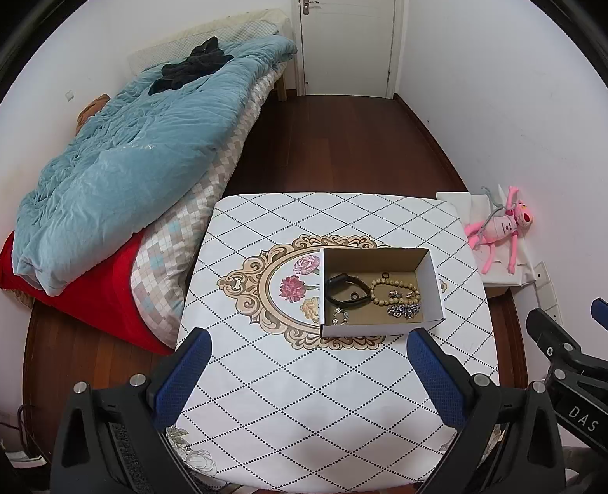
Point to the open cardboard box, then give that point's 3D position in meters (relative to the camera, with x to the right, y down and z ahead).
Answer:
[424,282], at (0.201, 0.057, 0.359)

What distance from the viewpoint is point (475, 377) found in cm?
6.1

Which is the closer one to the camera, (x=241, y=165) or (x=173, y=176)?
(x=173, y=176)

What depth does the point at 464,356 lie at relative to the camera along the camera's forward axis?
30.7 cm

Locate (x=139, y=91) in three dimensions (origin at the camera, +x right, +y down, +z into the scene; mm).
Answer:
(-1188, -1147, 1142)

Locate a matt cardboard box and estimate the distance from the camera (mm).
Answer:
(380, 291), 386 mm

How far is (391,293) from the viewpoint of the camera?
1.229 ft

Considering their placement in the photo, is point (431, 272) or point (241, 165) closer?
point (431, 272)

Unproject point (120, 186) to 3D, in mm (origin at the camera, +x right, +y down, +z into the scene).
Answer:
(-372, -128, 367)

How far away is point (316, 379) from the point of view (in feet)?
1.03

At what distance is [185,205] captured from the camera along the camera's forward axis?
20.11 inches

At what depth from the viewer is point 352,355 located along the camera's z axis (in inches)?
13.04

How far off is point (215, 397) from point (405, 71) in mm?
2420

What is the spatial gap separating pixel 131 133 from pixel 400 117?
6.323 ft

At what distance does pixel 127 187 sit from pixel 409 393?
0.63 metres

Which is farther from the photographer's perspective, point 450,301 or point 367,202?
point 367,202

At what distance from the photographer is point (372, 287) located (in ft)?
1.26

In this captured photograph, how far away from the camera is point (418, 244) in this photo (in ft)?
1.44

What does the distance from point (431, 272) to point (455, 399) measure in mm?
313
